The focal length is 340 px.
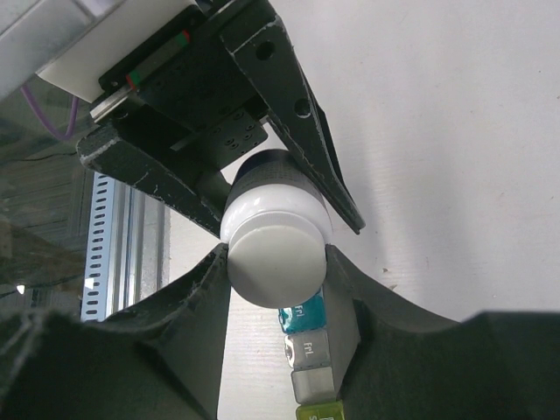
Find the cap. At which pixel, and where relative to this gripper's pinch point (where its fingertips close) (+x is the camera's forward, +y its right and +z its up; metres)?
(277,261), offset (-0.018, 0.000, -0.001)

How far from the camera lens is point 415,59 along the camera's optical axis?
13.49 inches

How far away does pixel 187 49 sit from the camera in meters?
0.126

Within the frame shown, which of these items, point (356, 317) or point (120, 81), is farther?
point (120, 81)

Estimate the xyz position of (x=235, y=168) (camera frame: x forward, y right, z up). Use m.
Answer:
(0.380, -0.051, 0.049)

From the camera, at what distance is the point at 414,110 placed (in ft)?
1.085

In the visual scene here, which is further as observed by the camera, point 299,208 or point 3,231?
point 3,231

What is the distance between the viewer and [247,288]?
0.445 feet

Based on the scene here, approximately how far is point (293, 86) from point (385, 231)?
207 millimetres

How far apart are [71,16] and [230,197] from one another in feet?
0.297

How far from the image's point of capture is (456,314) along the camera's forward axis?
0.279m

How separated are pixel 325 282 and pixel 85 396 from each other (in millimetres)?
106

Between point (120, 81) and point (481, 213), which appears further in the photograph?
point (481, 213)

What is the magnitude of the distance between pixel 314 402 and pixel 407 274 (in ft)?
0.439

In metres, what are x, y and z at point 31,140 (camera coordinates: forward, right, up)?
(0.537, -0.398, 0.115)

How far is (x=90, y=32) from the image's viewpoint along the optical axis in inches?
4.56

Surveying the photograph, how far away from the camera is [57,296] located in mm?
435

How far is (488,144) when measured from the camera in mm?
301
